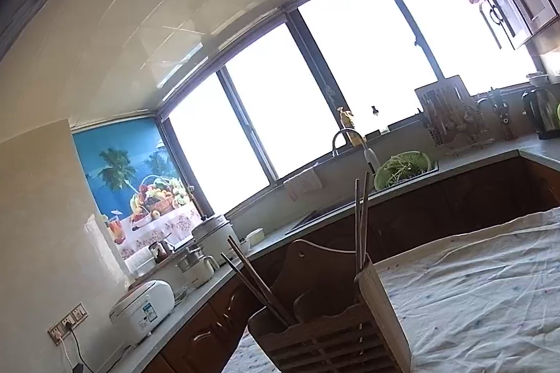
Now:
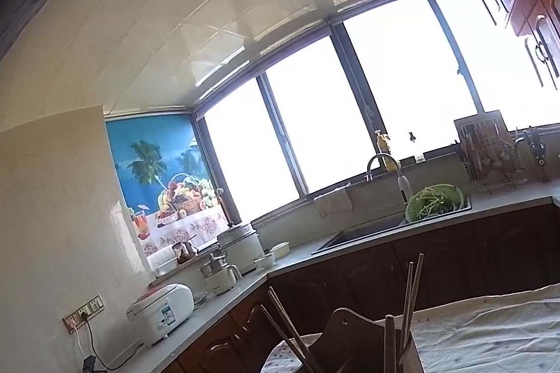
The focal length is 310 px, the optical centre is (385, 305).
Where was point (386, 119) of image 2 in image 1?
[348, 96]
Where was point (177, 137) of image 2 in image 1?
[144, 141]
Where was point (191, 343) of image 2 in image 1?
[174, 334]
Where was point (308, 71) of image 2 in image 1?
[267, 59]
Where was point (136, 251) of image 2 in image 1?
[113, 257]
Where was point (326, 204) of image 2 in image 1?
[296, 187]
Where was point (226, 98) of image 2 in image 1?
[188, 96]
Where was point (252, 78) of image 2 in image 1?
[213, 73]
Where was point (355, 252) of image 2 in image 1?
[327, 226]
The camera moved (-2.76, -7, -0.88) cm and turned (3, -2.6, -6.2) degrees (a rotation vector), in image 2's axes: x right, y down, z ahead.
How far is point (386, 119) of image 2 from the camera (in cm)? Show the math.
Match in image 1: (348, 96)
Lens distortion: too large to triangulate
Depth by eye ≈ 171.3 cm
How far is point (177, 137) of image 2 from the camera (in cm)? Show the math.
Match in image 1: (144, 141)
Lens distortion: too large to triangulate
Depth by eye ≈ 171.1 cm
